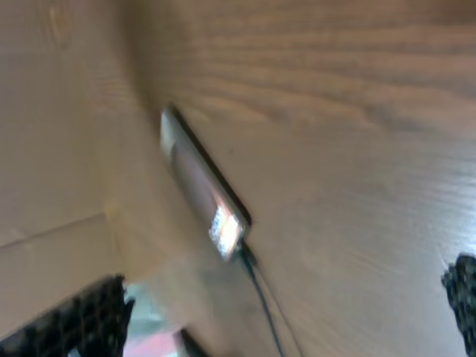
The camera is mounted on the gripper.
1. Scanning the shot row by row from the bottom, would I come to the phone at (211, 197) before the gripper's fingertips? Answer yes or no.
no
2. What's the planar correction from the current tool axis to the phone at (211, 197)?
left by 6.2 centimetres / down by 8.0 centimetres
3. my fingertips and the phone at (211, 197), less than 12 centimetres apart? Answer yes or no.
no
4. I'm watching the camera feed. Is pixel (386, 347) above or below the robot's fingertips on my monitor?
below
